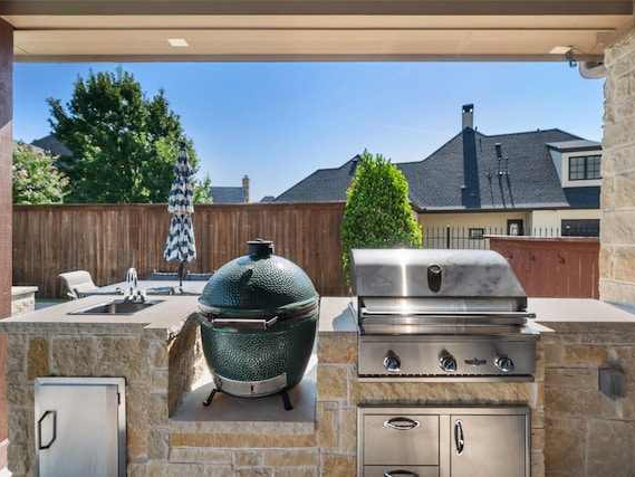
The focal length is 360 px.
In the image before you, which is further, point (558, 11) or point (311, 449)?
point (558, 11)

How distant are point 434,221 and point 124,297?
12.3 meters

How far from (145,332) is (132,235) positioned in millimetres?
6761

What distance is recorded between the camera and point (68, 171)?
48.0 ft

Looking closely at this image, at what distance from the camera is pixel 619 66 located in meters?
2.41

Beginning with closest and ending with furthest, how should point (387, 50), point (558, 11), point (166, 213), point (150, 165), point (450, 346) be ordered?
point (450, 346) → point (558, 11) → point (387, 50) → point (166, 213) → point (150, 165)

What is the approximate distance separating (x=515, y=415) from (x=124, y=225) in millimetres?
8064

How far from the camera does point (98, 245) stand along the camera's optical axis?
7.96 m

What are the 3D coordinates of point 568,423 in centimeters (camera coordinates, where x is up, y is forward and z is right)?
(-106, 202, 143)

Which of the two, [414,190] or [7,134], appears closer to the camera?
[7,134]

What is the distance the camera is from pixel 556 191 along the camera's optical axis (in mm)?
12686

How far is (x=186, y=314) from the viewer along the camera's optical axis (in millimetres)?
2225

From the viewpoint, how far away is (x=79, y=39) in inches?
109

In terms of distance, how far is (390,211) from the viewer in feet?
19.6

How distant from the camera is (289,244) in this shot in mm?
7637

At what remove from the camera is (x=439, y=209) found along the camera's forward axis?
12.9 meters

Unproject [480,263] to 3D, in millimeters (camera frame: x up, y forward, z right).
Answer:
(-135, 1965, 901)

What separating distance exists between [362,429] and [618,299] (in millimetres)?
2003

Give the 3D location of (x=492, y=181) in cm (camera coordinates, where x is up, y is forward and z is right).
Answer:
(213, 1331, 657)

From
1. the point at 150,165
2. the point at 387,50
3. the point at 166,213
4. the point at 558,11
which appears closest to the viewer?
the point at 558,11

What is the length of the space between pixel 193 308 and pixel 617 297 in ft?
9.42

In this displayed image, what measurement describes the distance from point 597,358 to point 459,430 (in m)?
0.95

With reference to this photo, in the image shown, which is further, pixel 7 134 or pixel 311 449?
pixel 7 134
